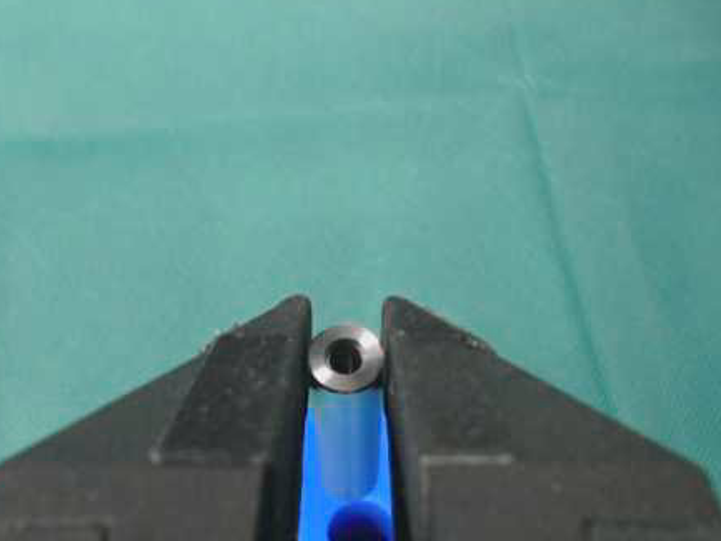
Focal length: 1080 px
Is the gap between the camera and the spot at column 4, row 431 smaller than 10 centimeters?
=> No.
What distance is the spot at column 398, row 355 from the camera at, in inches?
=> 5.0 inches.
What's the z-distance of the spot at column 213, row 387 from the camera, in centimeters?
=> 11.4 centimeters.
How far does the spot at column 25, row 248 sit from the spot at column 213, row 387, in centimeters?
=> 20.9 centimeters.
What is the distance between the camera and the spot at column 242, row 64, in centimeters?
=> 34.6 centimeters.
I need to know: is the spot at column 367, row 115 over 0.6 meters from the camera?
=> No.
